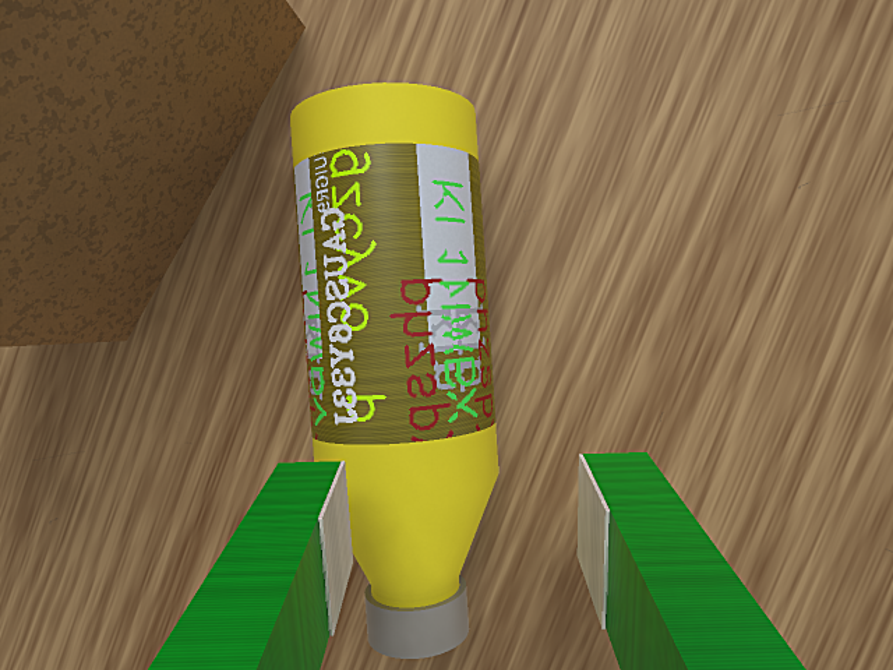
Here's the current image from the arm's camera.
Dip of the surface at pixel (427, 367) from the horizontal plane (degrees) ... 27
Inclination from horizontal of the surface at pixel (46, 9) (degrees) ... 90
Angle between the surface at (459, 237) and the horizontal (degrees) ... 53
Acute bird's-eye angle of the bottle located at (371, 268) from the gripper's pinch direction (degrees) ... 88
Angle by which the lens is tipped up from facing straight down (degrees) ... 7
